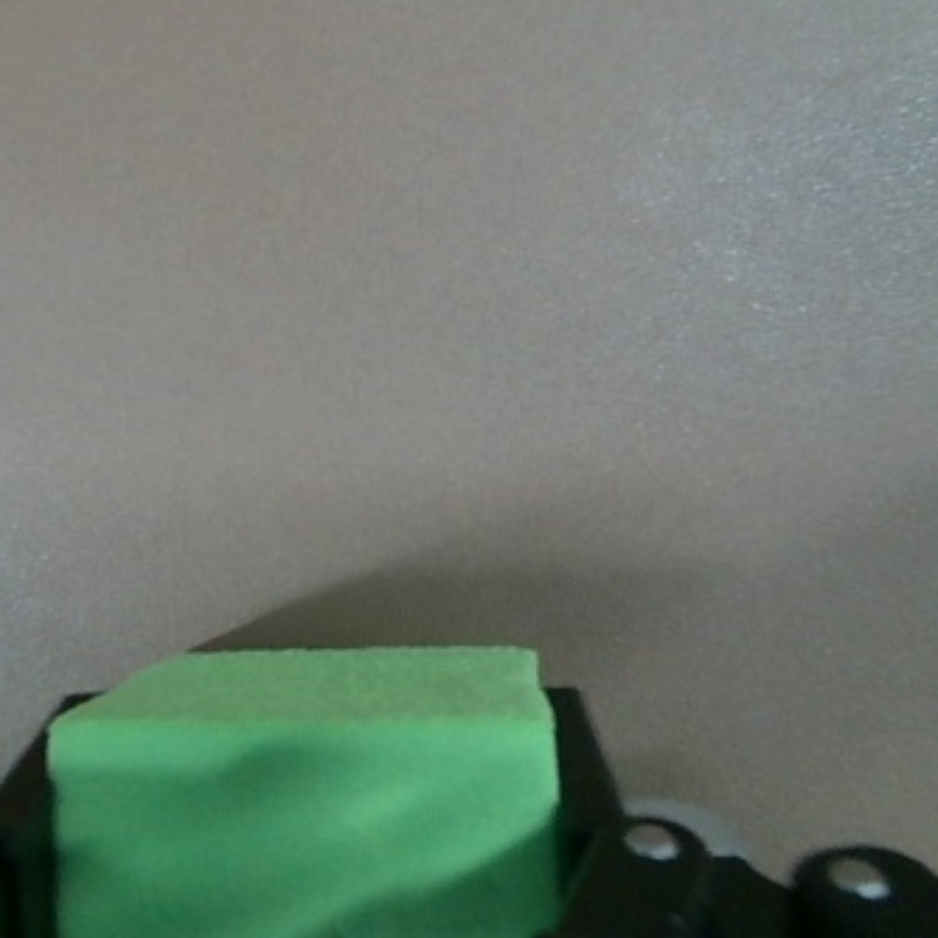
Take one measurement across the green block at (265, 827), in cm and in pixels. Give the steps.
True size ≈ 5.7 cm
Edge pixels: (57, 827), (554, 827)
Size in the image = 554 - 57 = 497 px
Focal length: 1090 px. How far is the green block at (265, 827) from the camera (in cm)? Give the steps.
Depth = focal length * true size / size in the image = 1090 * 5.7 / 497 = 12.5 cm
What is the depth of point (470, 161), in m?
0.19
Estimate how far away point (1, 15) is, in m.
0.20
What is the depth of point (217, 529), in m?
0.19
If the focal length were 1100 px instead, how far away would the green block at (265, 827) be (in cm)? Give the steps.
Depth = focal length * true size / size in the image = 1100 * 5.7 / 497 = 12.6 cm
